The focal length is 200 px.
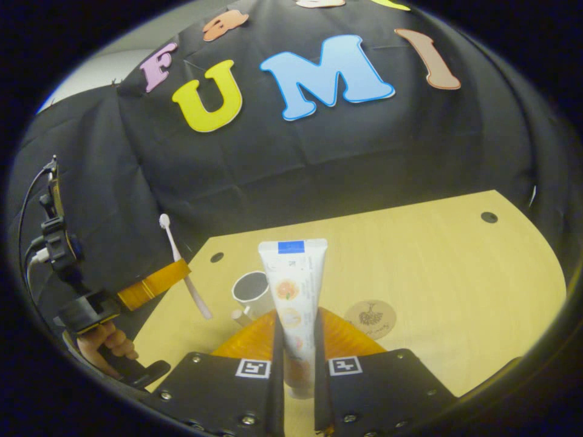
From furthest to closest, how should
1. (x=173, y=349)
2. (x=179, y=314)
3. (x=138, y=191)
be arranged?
(x=138, y=191), (x=179, y=314), (x=173, y=349)

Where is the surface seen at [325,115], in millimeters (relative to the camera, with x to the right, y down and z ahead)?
(100, -351, 498)

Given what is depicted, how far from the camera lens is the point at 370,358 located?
2.36 inches

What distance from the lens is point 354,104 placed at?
0.446 meters

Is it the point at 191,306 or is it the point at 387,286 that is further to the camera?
the point at 191,306

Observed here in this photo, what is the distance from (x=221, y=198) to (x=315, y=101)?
554 millimetres

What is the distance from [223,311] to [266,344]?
382mm

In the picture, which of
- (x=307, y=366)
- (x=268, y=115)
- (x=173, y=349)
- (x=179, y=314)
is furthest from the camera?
(x=268, y=115)

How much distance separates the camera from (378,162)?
1.701ft

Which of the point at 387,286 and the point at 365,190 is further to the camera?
the point at 365,190

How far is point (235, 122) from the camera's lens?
1.953ft

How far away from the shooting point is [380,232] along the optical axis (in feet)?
1.561

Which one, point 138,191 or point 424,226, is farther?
point 138,191

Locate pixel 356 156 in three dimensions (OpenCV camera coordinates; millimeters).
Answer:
(194, -213, 535)

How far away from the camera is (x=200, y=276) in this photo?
0.556m

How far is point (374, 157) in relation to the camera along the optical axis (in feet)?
1.693

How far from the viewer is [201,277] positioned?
0.550 metres

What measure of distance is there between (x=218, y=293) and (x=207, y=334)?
0.464 ft

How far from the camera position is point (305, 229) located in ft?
2.025

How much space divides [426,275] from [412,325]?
125 mm

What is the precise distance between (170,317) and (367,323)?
20.36 inches

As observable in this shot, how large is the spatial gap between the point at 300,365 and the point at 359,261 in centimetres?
33.6

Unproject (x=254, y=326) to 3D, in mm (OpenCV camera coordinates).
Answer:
(-25, 80, 108)
